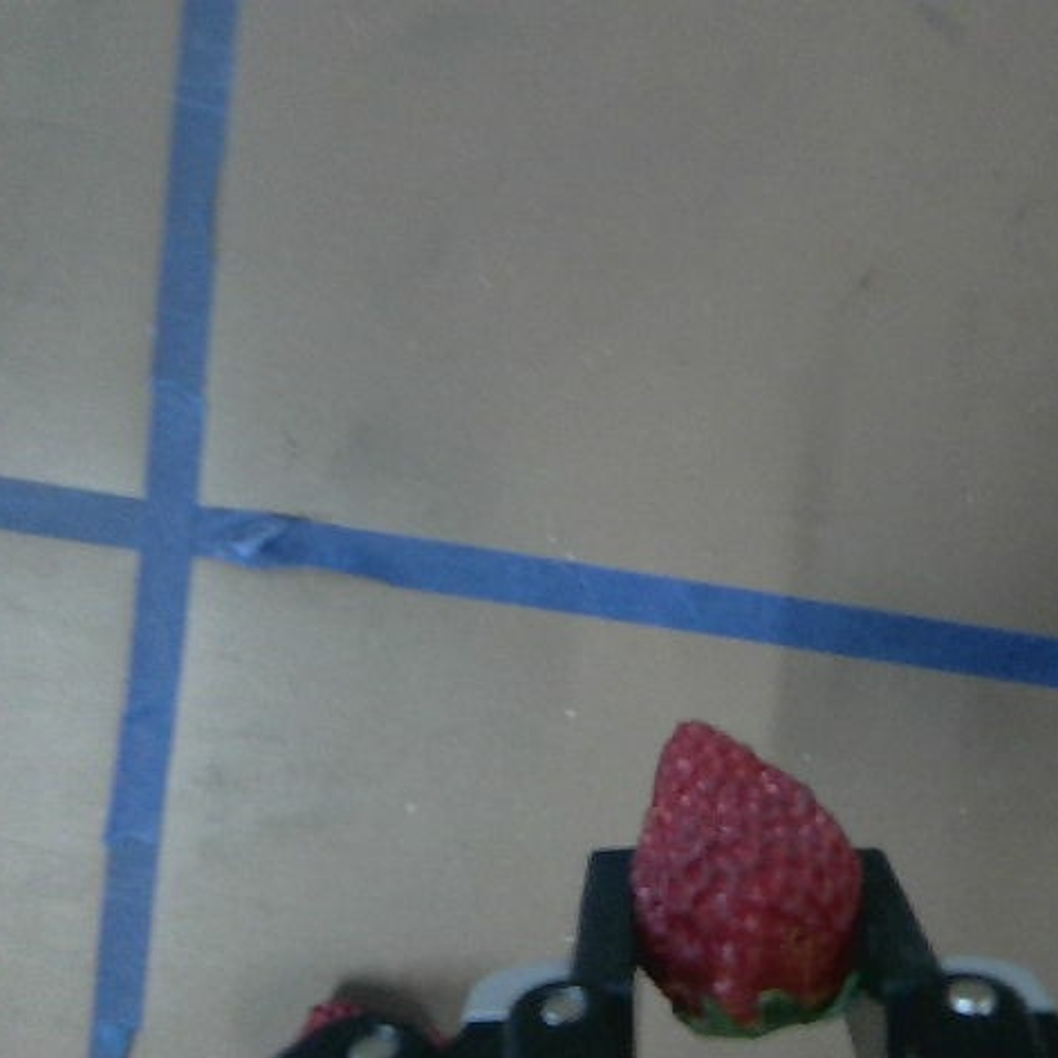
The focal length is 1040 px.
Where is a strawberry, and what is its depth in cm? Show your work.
Location: (747, 879)
Endpoints: (633, 878), (859, 878)
Span in pixels = 859 − 633 = 226 px
Real span ≈ 2.9 cm
Distance = focal length × real span ÷ span in pixels = 1040 × 2.9 ÷ 226 = 13.3 cm
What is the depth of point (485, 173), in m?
0.191
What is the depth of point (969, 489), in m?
0.202
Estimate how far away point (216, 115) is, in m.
0.188
